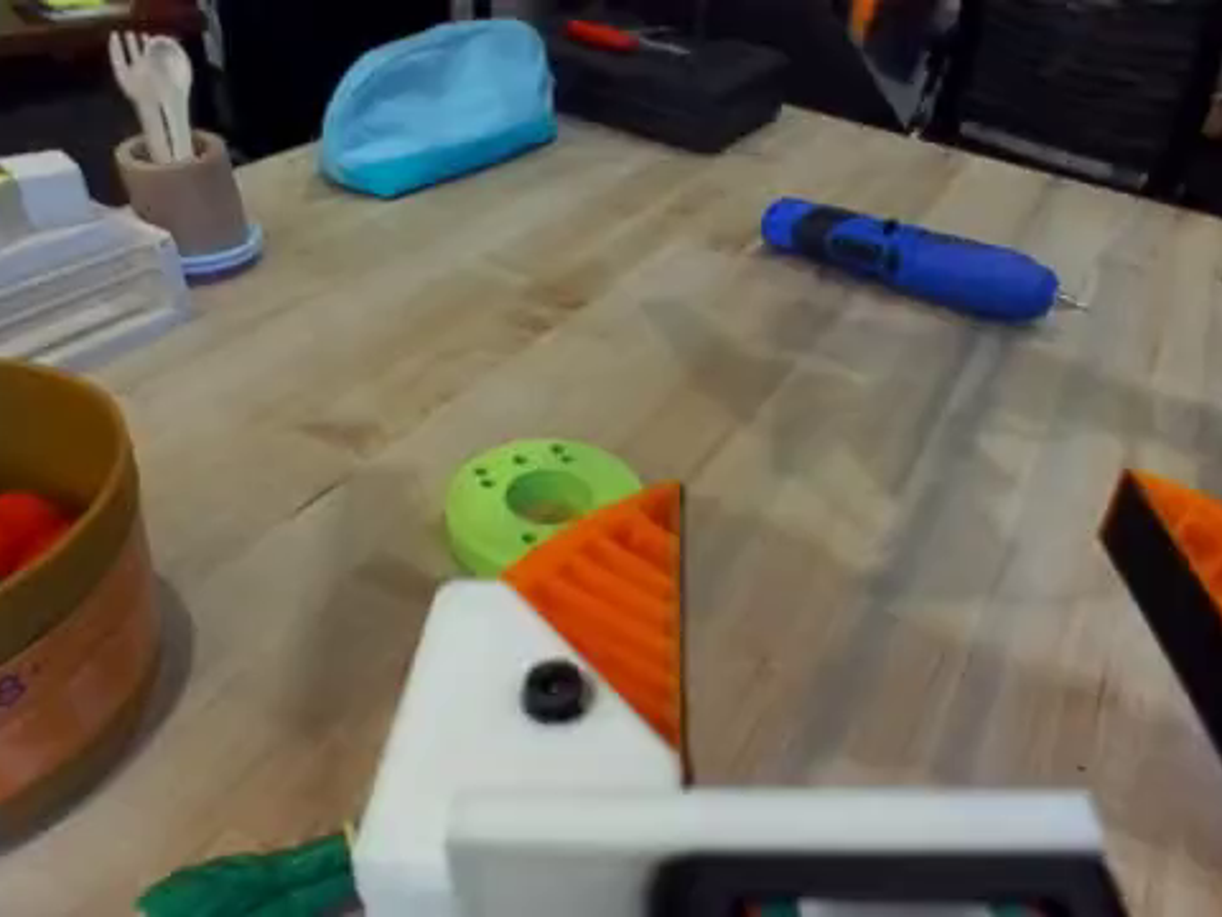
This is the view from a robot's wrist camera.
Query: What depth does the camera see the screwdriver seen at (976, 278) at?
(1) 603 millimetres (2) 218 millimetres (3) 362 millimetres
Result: (1) 603 millimetres
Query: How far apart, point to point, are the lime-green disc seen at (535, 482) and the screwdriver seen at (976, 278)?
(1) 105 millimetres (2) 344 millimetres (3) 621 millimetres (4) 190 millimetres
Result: (2) 344 millimetres
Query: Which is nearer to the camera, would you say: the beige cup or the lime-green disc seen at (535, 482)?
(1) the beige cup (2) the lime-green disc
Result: (2) the lime-green disc
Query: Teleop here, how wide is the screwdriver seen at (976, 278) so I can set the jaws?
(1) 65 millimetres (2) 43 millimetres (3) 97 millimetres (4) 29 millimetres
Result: (2) 43 millimetres
